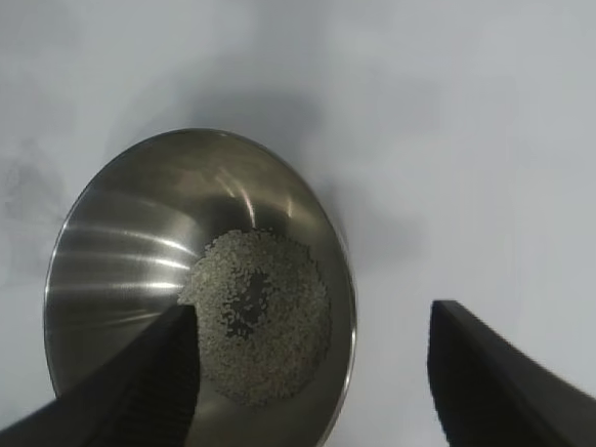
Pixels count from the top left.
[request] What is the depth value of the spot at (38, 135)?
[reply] 0.459 m
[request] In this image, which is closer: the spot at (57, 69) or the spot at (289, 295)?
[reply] the spot at (289, 295)
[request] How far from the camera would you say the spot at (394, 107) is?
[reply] 0.354 m
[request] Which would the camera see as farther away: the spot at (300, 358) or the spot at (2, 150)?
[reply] the spot at (2, 150)
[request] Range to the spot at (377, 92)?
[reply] 0.359 m
